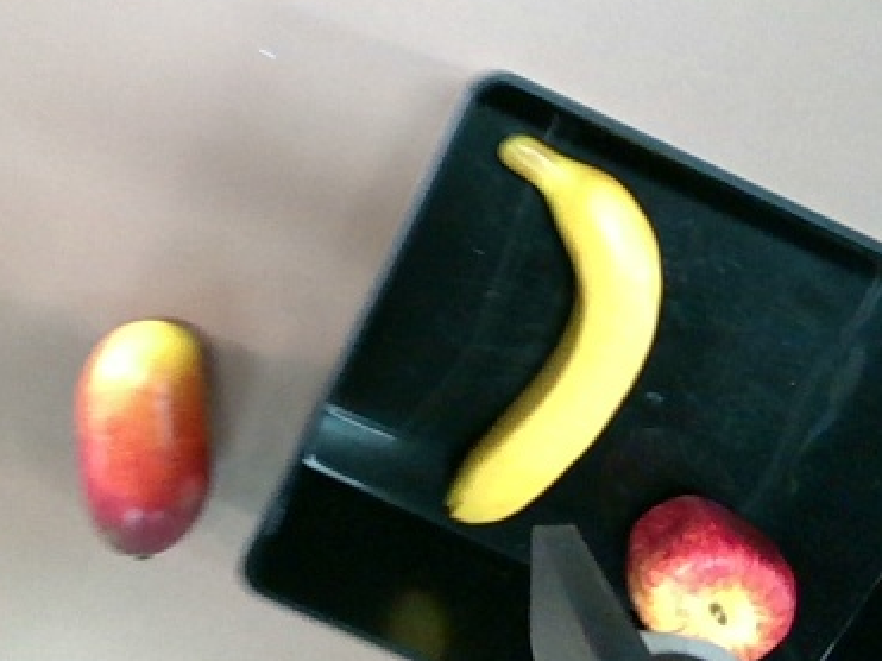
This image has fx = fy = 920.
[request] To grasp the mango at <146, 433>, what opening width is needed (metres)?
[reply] 0.067 m
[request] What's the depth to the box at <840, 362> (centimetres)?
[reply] 44.0 cm
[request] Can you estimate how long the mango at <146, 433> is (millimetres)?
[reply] 112 mm
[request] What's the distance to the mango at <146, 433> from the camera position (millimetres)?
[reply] 430 mm
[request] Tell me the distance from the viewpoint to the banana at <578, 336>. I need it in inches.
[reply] 16.6 in
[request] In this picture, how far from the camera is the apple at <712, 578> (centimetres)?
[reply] 43.0 cm
